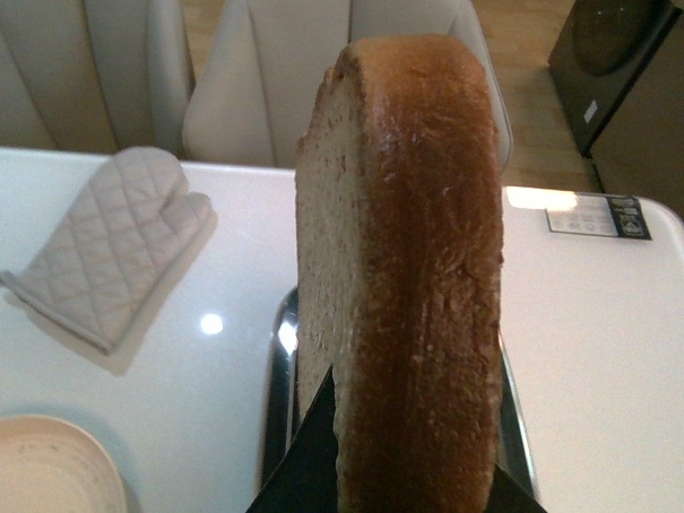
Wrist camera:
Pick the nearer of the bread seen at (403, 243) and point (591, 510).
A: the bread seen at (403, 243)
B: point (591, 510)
A
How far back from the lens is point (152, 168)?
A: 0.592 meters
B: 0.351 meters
A
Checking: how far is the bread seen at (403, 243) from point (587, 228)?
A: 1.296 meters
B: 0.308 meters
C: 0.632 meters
C
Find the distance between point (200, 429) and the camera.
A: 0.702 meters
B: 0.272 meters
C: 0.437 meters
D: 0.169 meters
C
